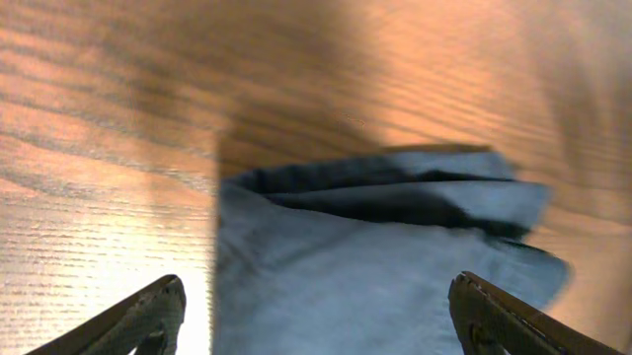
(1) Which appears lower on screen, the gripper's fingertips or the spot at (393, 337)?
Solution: the spot at (393, 337)
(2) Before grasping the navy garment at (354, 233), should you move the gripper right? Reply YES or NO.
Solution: YES
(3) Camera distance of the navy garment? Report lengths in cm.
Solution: 20.0 centimetres
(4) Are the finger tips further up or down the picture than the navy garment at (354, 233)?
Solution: down
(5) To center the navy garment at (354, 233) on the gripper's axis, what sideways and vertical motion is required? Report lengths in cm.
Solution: right 2.3 centimetres, down 4.7 centimetres
